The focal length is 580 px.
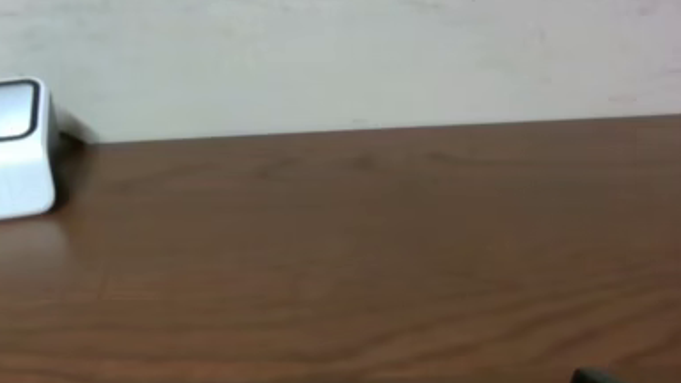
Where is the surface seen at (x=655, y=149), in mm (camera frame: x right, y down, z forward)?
(286, -37, 572)

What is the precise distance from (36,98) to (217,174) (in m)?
0.172

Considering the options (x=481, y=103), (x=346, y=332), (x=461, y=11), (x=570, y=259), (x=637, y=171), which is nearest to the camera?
(x=346, y=332)

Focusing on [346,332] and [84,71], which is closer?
[346,332]

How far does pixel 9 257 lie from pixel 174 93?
0.783ft

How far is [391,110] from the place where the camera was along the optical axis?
2.009 feet

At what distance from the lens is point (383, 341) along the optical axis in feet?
1.104

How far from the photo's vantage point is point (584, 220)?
0.459 metres

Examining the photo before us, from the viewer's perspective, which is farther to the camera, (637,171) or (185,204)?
(637,171)

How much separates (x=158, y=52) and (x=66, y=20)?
0.091m

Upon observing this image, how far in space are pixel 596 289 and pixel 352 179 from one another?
21.4 centimetres

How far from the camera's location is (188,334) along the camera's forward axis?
0.338 m

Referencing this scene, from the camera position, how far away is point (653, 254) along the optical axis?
419 millimetres

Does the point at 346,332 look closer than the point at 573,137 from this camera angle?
Yes

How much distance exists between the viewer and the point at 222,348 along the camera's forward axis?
32.8 cm

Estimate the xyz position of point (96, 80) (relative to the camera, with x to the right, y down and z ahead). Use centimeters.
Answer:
(-24.5, -11.2, 55.5)

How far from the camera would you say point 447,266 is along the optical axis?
0.402 m

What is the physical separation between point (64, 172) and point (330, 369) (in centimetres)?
35.7

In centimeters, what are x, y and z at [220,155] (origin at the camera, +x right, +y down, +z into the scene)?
(-12.0, -3.6, 56.4)

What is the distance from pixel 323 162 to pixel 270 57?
0.119 m

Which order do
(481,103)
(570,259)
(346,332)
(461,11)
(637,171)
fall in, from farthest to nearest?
(481,103)
(461,11)
(637,171)
(570,259)
(346,332)

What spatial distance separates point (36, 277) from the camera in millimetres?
383

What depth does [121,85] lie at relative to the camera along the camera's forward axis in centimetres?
56.1
